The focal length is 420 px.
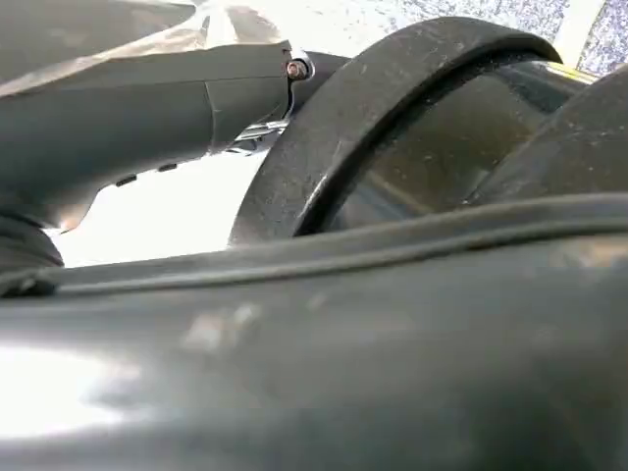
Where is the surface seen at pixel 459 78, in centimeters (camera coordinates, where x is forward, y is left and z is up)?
(6.9, -2.5, 2.6)

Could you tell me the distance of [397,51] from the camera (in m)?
0.071

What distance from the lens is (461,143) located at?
6.2cm

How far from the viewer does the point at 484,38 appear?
7.1 cm

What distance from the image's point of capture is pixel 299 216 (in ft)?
0.221

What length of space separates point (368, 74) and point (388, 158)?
0.016m

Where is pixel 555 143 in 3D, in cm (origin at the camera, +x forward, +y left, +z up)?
(4.9, -3.0, 1.1)

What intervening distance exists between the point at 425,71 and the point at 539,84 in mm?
20

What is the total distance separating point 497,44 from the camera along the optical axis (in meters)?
0.072

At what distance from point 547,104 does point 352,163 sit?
3.2 cm

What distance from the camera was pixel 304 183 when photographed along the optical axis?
2.69 inches

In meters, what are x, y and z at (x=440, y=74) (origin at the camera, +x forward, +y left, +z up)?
(0.067, -0.020, 0.026)

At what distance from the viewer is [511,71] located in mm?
72

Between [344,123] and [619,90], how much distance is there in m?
0.038

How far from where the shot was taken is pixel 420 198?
0.061m

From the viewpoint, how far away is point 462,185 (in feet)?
0.194

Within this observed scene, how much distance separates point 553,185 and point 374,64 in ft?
0.125
